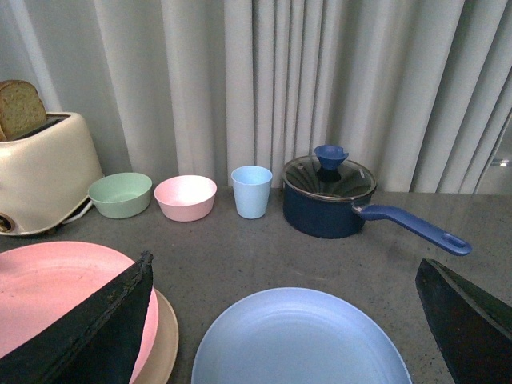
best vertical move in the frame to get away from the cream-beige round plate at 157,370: up
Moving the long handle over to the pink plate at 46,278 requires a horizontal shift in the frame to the left.
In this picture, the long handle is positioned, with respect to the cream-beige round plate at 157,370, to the right.
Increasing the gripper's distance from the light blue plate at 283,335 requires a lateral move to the left.
